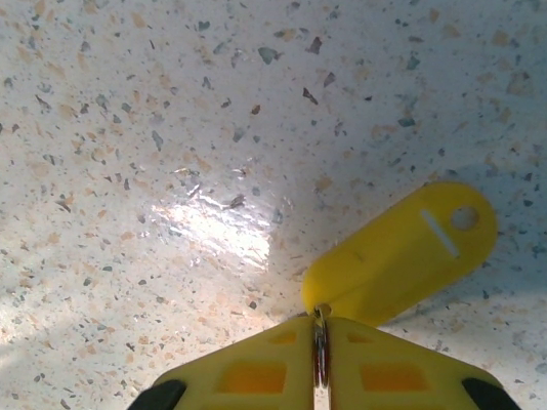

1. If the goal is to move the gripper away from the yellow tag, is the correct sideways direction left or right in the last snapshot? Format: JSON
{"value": "left"}
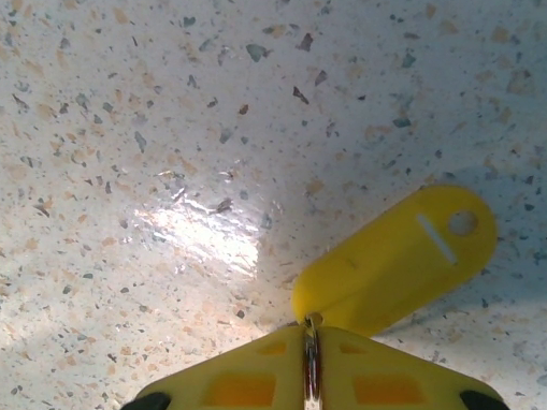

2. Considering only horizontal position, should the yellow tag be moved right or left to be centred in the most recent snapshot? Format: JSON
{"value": "left"}
